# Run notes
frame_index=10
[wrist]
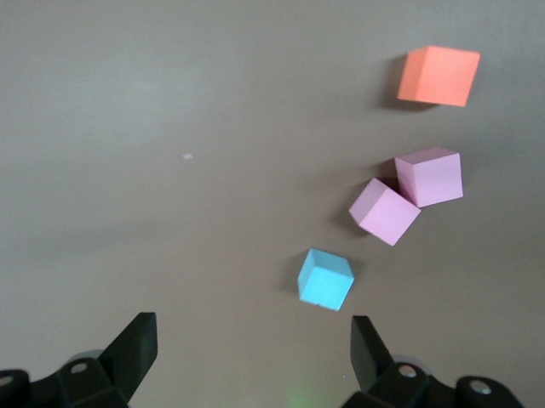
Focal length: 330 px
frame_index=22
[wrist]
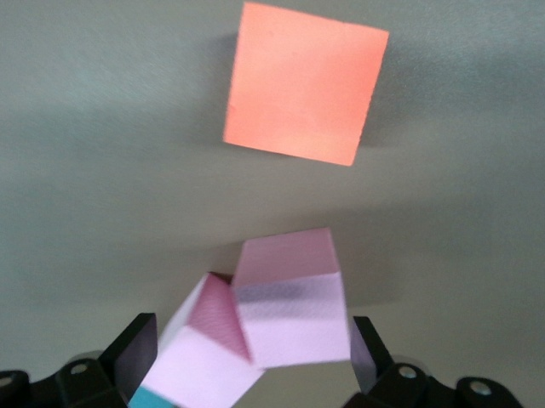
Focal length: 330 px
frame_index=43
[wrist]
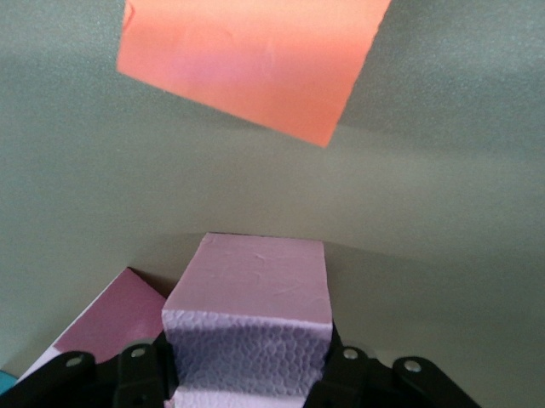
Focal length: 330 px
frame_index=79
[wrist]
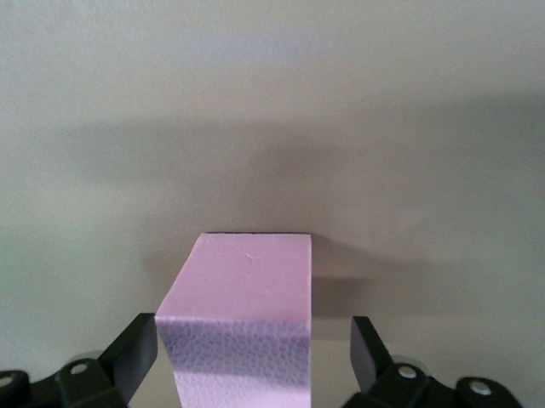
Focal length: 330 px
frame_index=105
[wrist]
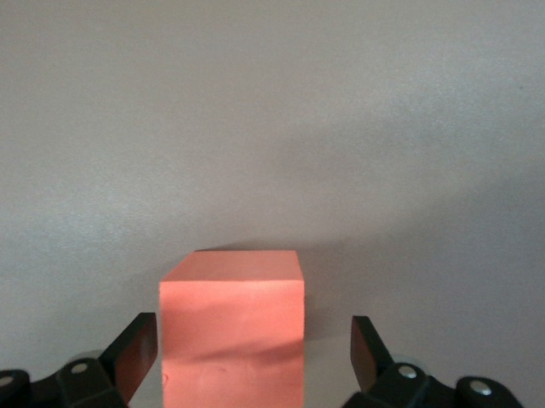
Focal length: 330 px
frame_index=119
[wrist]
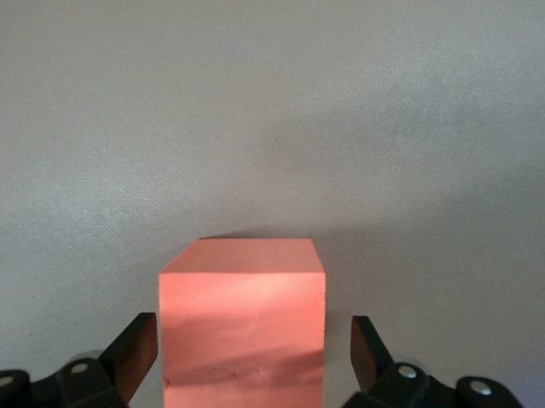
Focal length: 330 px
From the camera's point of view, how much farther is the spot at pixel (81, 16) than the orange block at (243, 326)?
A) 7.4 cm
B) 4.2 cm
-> B
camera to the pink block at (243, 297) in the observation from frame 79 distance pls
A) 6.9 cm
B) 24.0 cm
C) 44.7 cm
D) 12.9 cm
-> D
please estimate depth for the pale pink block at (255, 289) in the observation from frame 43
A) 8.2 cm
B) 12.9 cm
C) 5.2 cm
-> B
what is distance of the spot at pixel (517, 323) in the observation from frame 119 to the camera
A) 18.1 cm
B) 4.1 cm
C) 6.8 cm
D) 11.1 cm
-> A
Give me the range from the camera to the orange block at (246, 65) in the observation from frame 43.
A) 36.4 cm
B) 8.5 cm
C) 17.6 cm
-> B
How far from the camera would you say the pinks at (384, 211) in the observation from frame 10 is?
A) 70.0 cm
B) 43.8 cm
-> B
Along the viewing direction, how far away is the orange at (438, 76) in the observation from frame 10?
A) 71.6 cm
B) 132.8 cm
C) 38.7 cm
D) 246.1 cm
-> C
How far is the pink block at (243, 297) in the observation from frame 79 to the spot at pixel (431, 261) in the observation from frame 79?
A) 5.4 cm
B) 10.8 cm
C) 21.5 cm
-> B
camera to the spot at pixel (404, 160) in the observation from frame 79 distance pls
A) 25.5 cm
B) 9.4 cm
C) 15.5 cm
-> C
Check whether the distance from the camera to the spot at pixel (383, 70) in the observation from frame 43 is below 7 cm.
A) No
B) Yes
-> A
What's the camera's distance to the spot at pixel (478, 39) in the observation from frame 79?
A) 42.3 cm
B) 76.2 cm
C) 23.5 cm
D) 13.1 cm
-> D
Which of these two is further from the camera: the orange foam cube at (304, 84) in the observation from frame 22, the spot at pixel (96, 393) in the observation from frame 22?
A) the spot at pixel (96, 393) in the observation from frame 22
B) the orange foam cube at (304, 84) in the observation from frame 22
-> B
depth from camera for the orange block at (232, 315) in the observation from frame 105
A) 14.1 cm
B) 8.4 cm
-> A
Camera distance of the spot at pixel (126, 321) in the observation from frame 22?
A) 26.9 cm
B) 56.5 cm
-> A
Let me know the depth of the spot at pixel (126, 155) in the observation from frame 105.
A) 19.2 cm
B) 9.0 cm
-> A
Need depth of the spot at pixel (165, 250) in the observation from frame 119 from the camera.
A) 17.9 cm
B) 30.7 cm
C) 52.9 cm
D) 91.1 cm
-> A
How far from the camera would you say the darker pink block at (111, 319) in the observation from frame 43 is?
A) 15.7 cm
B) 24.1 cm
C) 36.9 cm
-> A
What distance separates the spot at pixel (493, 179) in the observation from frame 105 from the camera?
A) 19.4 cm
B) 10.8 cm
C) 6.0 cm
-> A
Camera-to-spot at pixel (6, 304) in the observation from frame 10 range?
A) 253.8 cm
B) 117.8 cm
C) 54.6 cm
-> C
